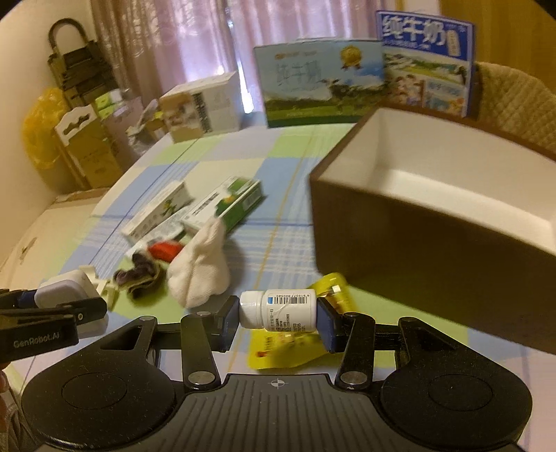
- Calculate the distance from the small white pill bottle seen at column 278, row 309 to point column 215, row 304.
A) 2in B) 4in C) 1in D) 6in
- D
- The yellow snack packet seen at column 285, row 344 — depth?
A) 18in B) 8in
- B
- closer one? the small white pill bottle seen at column 278, row 309 / the dark scrunchie seen at column 137, row 275
A) the dark scrunchie B) the small white pill bottle
- B
- Which is the more distant of point column 367, row 202 and point column 248, row 205?
A) point column 367, row 202 B) point column 248, row 205
- B
- Length of the straight line joining the dark scrunchie seen at column 137, row 275 and the yellow snack packet seen at column 285, row 344?
A) 14in B) 7in C) 10in
- B
- Estimate the camera's range to the brown open box seen at column 427, row 223.
A) 6in B) 3in C) 4in D) 2in
- A
- Could you figure out which of point column 262, row 210 and point column 210, row 306 is farther away?
A) point column 262, row 210 B) point column 210, row 306
- A
- Tell me which of point column 481, row 243 and point column 443, row 402 sits nearer to the lens.
A) point column 443, row 402 B) point column 481, row 243
- A
